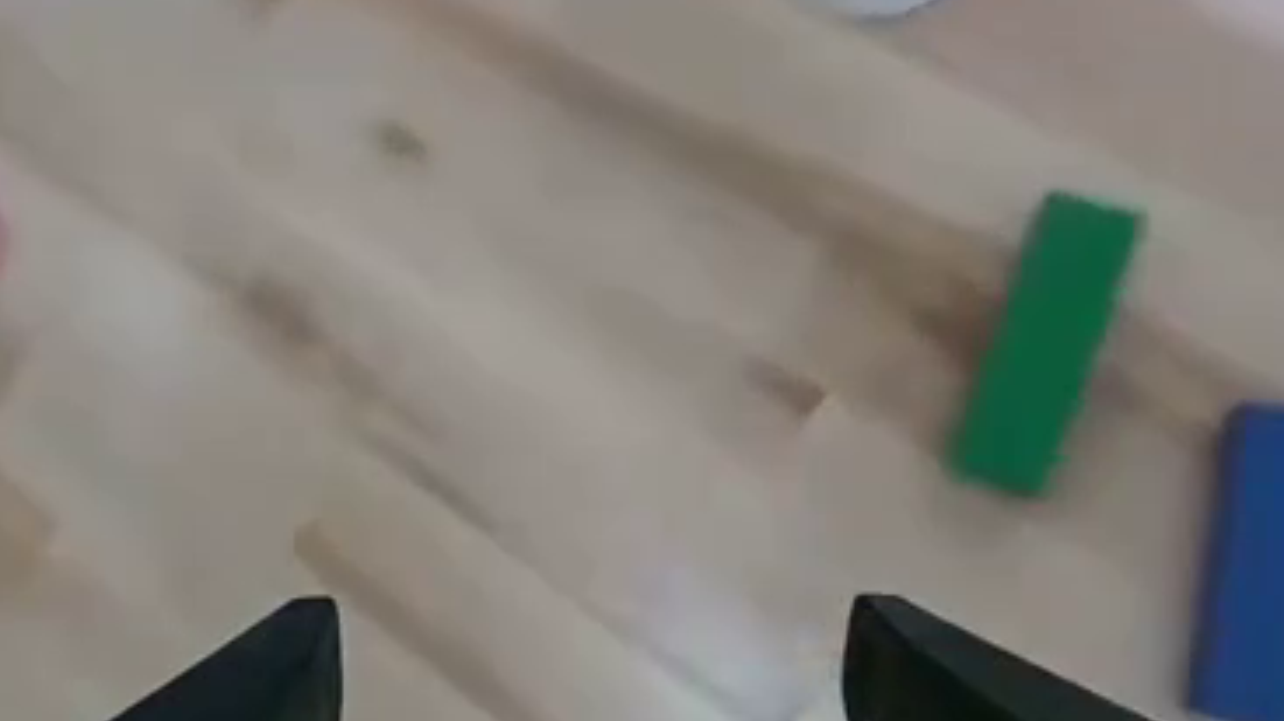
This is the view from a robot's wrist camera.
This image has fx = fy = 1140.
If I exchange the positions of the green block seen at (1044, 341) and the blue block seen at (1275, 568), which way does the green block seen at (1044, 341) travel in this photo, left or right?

Right

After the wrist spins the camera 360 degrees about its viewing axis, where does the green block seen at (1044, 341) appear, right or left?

Right

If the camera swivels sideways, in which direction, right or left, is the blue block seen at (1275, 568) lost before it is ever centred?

Left

